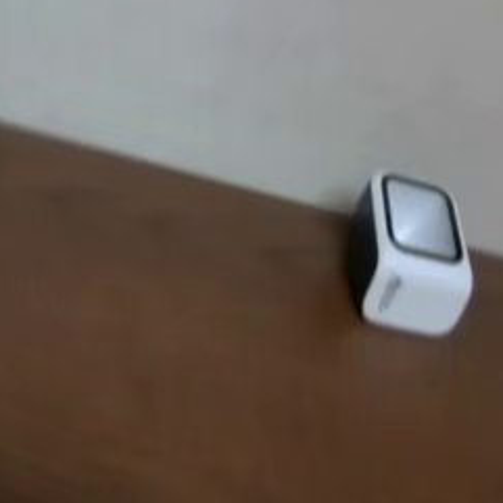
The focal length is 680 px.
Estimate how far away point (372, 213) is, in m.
0.572
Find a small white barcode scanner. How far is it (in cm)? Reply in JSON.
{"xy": [412, 280], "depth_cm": 54.2}
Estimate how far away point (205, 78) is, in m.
0.616
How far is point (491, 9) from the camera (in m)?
0.592
